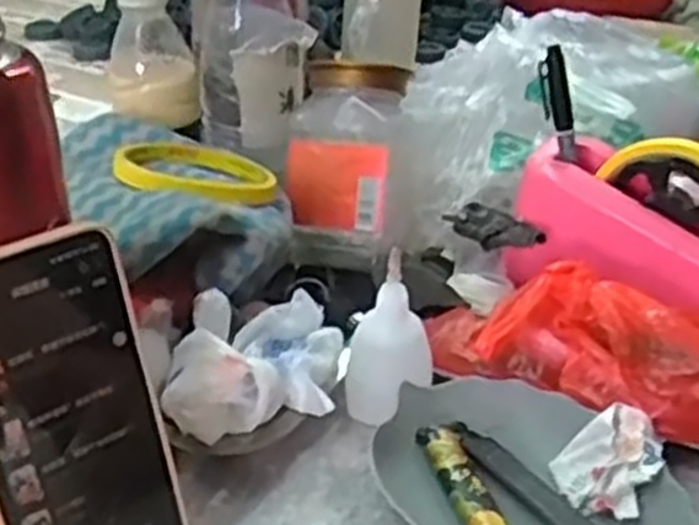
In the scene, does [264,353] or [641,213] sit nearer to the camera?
[264,353]

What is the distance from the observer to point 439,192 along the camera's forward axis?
0.650 m

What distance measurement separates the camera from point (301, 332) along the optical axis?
51.5 centimetres

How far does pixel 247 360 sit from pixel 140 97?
0.813ft

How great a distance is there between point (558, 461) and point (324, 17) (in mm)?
667

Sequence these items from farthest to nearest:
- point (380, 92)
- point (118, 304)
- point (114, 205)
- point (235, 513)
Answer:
1. point (380, 92)
2. point (114, 205)
3. point (235, 513)
4. point (118, 304)

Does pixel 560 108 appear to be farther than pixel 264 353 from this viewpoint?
Yes

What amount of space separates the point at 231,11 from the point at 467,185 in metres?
0.200

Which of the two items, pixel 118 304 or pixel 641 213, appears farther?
pixel 641 213

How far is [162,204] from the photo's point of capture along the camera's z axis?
1.662ft

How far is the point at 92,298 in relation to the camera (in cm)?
38.3

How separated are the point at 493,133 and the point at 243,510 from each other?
30.7 centimetres

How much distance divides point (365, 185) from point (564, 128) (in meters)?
0.123

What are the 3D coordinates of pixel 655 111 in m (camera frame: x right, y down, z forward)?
(0.208, -0.102, 0.667)

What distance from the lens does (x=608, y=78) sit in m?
0.645

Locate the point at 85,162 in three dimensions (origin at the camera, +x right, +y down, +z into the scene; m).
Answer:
(-0.164, -0.061, 0.605)

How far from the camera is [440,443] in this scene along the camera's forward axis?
0.480 meters

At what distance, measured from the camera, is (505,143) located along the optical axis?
2.069ft

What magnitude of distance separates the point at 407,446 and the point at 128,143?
0.877 ft

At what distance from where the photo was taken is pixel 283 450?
487 mm

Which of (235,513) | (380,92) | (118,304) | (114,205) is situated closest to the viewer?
(118,304)

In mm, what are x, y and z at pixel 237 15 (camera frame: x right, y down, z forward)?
(-76, -167, 668)

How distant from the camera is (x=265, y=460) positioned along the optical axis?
0.484 m
